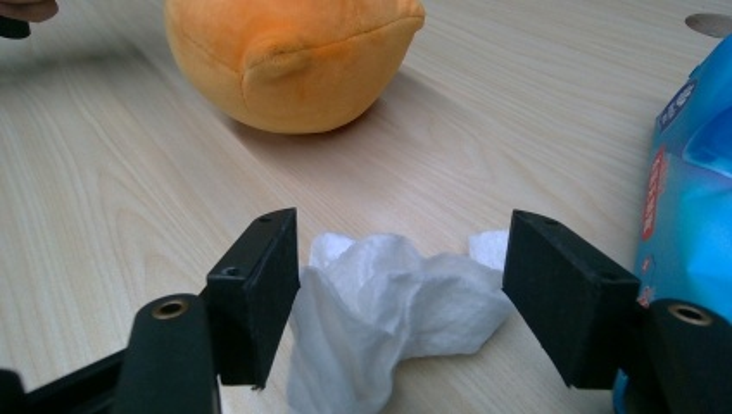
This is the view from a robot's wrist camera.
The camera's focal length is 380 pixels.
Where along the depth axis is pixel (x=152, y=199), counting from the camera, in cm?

21.2

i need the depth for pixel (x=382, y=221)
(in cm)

19.3

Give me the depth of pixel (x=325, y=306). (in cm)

13.2

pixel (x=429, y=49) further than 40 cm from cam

No

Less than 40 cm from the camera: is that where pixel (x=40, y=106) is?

Yes

